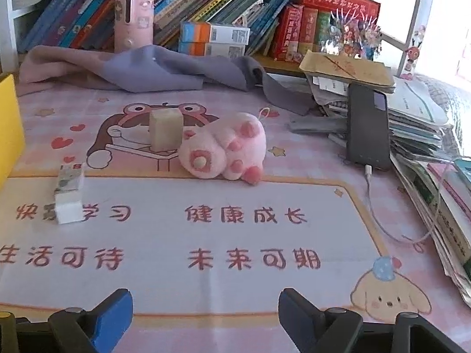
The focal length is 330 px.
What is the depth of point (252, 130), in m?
0.36
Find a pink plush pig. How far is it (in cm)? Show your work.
Location: (228, 146)
Endpoints: (182, 140), (266, 150)
Apparent size = √((266 − 182)² + (150 − 140)²) = 85 px
True size ≈ 10.1 cm
Depth = focal length × true size / apparent size = 330 × 10.1 / 85 = 39.2 cm
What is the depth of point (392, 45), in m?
0.64
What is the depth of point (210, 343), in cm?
25.4
